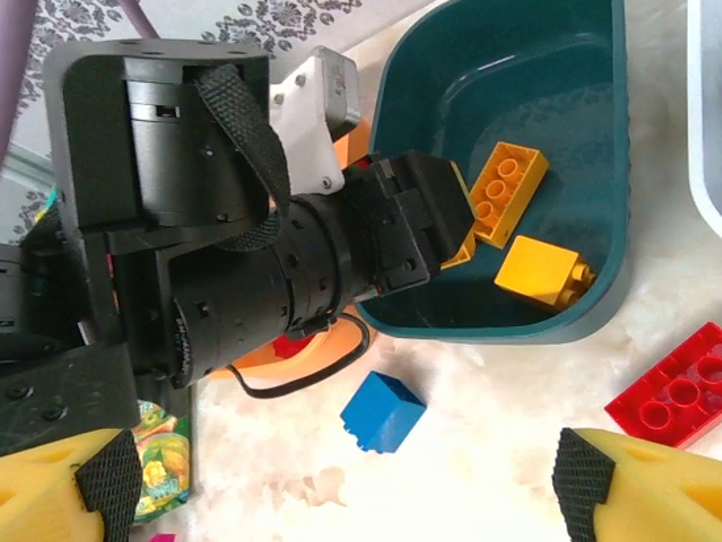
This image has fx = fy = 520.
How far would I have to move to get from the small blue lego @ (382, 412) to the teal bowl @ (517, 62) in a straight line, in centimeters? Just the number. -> 27.3
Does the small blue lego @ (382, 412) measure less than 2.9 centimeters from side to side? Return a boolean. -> false
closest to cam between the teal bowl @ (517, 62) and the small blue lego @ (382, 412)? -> small blue lego
